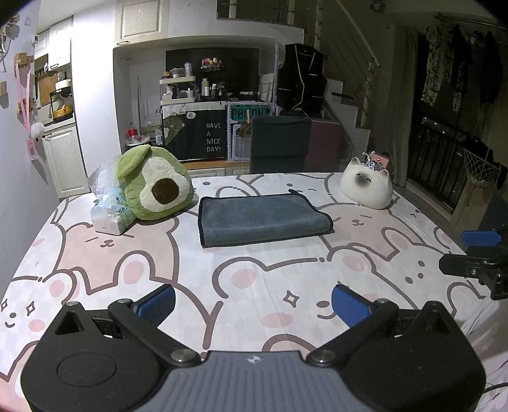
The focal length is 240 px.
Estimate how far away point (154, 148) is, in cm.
53.9
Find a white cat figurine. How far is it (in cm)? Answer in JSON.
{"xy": [369, 188], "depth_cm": 62.5}
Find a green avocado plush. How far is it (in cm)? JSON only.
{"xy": [156, 183], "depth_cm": 51.7}
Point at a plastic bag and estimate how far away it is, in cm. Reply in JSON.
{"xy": [111, 216], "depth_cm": 47.1}
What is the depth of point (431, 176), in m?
2.360
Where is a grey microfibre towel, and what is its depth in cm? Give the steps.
Pixel: (244, 219)
Opposite edges: (198, 223), (323, 212)
Apparent size = √((323 - 198)² + (223 - 212)²) = 125 px
True size ≈ 30.0 cm
Depth = focal length · true size / apparent size = 240 · 30.0 / 125 = 57.6 cm
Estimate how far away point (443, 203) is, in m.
2.186
